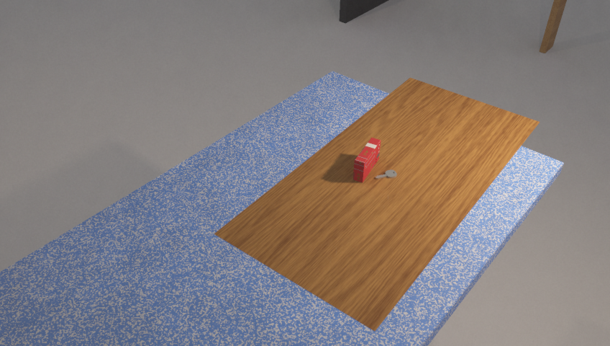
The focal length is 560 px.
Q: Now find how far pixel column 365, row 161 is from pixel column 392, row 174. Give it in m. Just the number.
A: 0.07
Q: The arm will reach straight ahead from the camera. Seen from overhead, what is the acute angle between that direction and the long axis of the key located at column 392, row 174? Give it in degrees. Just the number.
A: 70
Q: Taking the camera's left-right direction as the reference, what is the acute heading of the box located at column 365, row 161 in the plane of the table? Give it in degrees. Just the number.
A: 62
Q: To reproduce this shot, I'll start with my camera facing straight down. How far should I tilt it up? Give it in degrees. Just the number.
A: 51
